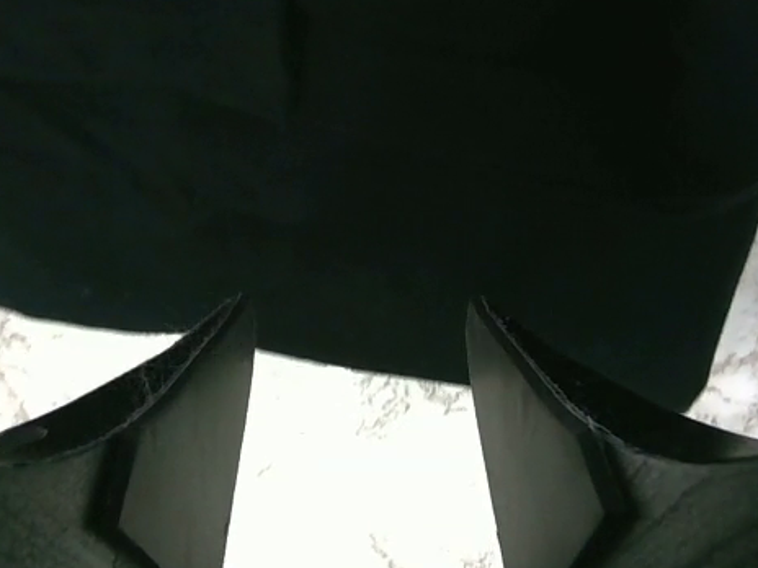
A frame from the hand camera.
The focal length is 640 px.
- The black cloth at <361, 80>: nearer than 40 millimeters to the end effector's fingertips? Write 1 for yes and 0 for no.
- 0
